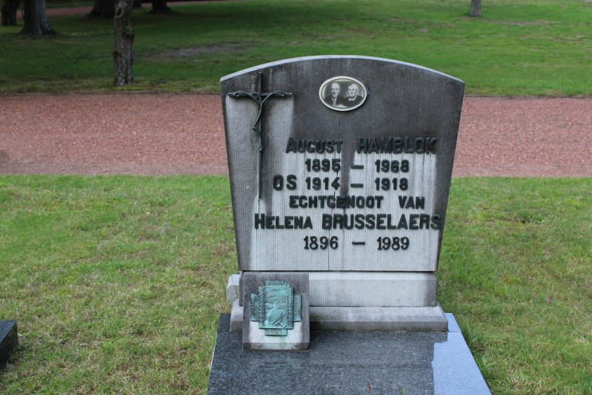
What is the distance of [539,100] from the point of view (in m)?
14.3

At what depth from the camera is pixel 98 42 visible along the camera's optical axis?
76.3 ft

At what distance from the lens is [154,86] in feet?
50.3

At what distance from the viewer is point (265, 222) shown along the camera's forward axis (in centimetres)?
437

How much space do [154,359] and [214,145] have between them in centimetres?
666

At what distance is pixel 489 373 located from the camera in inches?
161

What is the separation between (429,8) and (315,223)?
30.7 m

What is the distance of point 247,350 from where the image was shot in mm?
4090

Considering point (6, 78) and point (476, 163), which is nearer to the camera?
point (476, 163)

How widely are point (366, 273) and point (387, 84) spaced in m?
1.30

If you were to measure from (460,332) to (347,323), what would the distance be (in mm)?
752

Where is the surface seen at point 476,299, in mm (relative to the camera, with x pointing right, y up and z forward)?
(1439, -811, 5196)

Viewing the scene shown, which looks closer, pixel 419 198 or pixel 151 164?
pixel 419 198

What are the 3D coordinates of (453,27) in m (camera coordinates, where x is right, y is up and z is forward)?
(6.53, 7.03, 27.08)

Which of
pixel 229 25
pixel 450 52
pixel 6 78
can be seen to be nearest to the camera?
pixel 6 78

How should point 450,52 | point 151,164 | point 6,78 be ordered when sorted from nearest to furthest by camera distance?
point 151,164 → point 6,78 → point 450,52

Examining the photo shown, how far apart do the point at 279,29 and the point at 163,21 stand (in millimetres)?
5794

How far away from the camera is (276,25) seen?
90.5 ft

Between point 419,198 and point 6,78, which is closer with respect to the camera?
point 419,198

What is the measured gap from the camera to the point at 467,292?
5.28m

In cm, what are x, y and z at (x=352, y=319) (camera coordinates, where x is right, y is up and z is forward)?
(38, -82, 437)

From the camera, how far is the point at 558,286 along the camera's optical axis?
211 inches

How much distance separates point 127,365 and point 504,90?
13225mm
